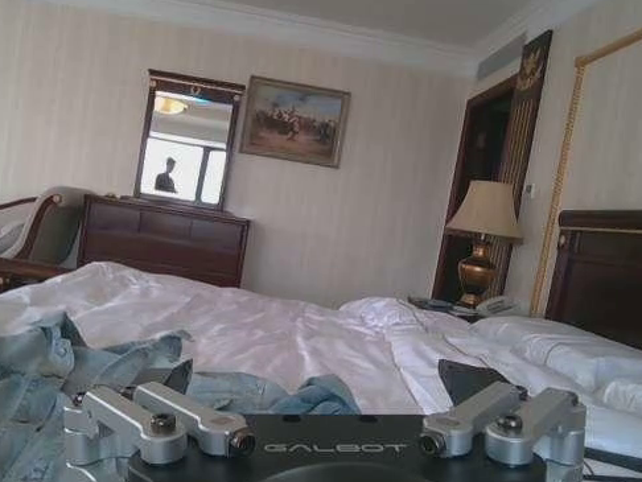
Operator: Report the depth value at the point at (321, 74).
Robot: In camera coordinates, the point at (321, 74) has a depth of 4.09m.
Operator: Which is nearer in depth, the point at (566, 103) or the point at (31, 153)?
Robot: Out of the point at (566, 103) and the point at (31, 153), closest to the camera is the point at (566, 103).
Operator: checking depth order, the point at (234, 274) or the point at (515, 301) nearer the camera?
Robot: Of the point at (234, 274) and the point at (515, 301), the one in front from the camera's view is the point at (515, 301).
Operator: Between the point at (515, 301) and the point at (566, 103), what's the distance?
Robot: The distance separating the point at (515, 301) and the point at (566, 103) is roughly 1.09m.
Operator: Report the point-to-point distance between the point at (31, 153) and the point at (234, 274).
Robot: The distance from the point at (31, 153) to the point at (234, 274) is 1.87m.
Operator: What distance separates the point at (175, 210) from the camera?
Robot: In this image, the depth of the point at (175, 210) is roughly 3.56m.
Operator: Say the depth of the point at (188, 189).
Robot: From the viewpoint of this photo, the point at (188, 189) is 3.99m away.
